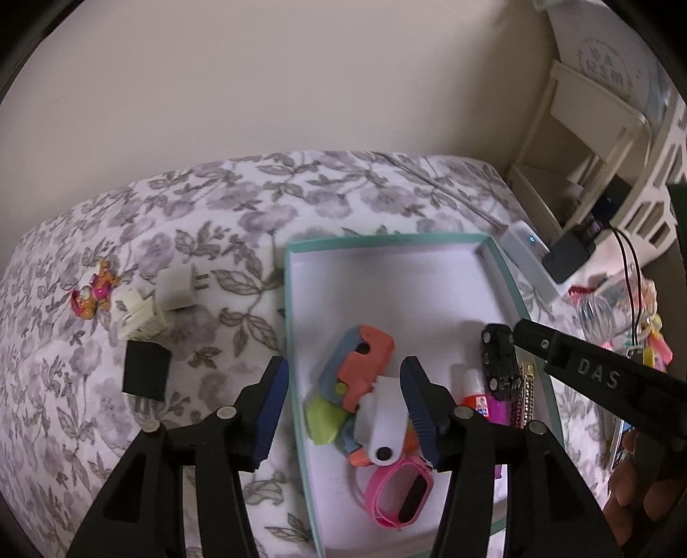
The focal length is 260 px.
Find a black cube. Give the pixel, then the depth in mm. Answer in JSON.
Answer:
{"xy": [146, 371], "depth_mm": 174}

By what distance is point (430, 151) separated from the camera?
0.416m

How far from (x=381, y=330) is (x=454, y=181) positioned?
0.288 meters

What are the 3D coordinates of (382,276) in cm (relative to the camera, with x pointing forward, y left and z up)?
(26.1, -4.0, 1.9)

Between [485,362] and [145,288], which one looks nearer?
[485,362]

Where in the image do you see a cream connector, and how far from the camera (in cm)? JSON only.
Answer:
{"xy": [140, 318], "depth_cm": 19.5}

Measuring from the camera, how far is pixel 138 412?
6.94 inches

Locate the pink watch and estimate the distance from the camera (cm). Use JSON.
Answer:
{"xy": [402, 489], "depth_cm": 16.3}

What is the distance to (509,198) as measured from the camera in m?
0.363

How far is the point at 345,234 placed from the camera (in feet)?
0.954

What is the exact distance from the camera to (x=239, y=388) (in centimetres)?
20.2

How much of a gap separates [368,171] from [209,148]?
271 mm

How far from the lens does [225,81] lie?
0.269 m

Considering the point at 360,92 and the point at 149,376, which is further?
the point at 360,92

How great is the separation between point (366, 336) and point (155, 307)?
201 millimetres

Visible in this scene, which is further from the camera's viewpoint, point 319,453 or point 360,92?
point 360,92

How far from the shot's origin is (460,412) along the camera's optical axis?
0.243ft

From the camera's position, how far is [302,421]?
0.182 m

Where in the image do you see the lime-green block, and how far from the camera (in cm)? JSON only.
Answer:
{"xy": [324, 419], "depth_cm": 18.0}

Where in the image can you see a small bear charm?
(92, 292)

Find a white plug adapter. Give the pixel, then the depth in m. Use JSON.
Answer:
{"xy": [176, 290], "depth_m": 0.217}

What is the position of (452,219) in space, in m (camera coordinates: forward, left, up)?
(0.316, -0.145, 0.100)

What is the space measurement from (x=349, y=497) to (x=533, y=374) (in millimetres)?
195
